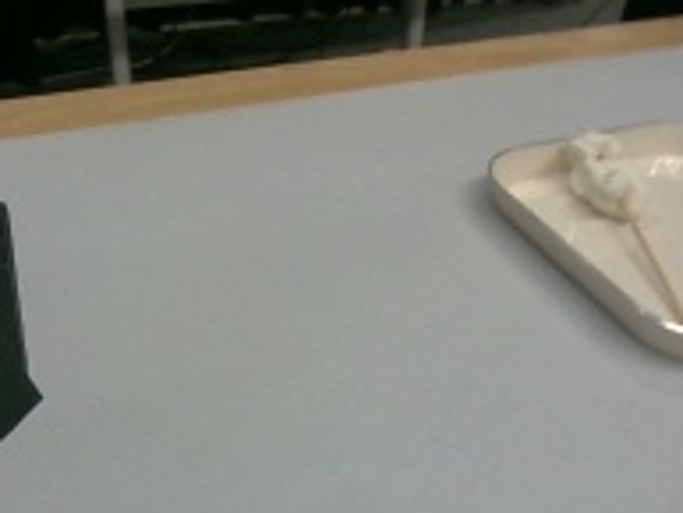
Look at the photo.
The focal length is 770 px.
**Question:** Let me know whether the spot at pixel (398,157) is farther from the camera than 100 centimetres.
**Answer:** No.

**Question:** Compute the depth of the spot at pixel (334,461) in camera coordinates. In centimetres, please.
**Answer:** 25.2 centimetres.

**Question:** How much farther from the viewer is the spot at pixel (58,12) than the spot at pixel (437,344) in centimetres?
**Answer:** 166.0 centimetres.

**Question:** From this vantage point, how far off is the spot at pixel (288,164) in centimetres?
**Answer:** 40.5 centimetres.

